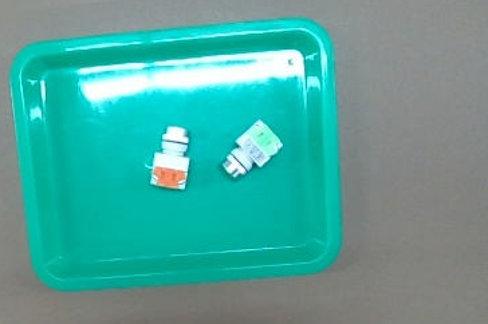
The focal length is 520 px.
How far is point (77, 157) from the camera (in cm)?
57.3
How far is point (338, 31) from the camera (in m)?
0.543
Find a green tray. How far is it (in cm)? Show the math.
Location: (46, 197)
Endpoints: (21, 171), (338, 142)
Size in the image = sqrt((338 - 21)**2 + (171 - 142)**2) = 318 px
Physical size ~ 33.2 cm
Depth = focal length * physical size / size in the image = 520 * 33.2 / 318 = 54.3 cm
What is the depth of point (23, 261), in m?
0.591
